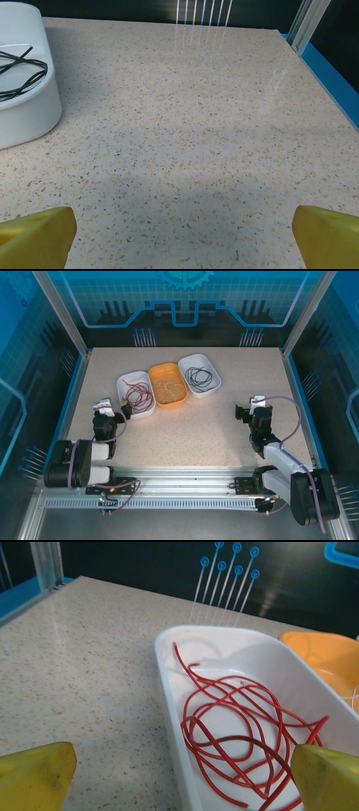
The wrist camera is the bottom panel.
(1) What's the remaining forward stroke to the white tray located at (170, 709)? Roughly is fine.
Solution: 6 cm
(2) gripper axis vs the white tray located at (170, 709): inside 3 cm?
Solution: yes
